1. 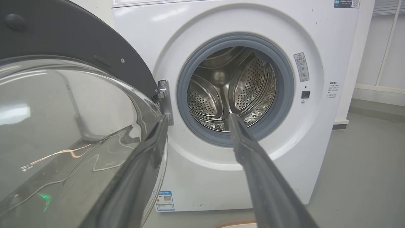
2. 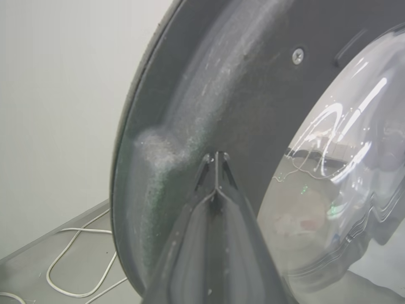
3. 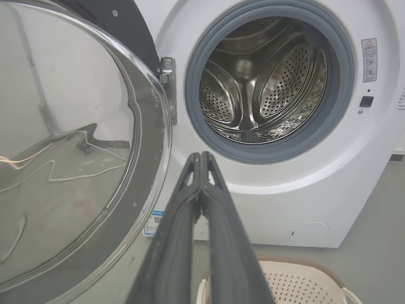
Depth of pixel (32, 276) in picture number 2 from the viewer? Roughly 28.5 inches from the viewpoint.
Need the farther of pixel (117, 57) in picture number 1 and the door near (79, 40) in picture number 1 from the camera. It's pixel (117, 57) in picture number 1.
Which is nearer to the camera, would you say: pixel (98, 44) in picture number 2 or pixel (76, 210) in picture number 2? That's pixel (98, 44) in picture number 2.
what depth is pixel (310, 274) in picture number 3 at Close to 18.5 inches.
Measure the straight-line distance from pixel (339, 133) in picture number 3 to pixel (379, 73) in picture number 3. It comes to 5.4 inches.
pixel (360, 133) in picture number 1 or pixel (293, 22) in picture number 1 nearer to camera Should be pixel (293, 22) in picture number 1.
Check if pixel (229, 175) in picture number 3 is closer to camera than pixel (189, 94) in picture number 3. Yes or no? No
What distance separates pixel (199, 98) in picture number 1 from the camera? It's about 33.4 inches away.
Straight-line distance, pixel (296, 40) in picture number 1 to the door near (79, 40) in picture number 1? Estimated: 18.3 inches.
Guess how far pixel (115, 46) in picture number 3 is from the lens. 8.1 inches from the camera.
